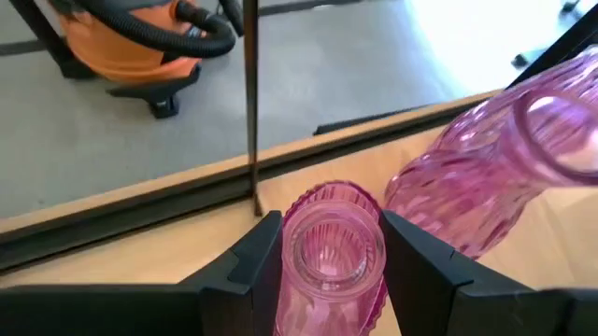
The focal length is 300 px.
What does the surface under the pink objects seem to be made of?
It seems to be made of light-coloured wood.
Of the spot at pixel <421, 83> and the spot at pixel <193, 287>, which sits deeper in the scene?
spot at pixel <421, 83>
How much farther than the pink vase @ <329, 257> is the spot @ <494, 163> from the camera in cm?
4.9
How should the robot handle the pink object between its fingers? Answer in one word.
Gently
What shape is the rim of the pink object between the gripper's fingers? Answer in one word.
Round
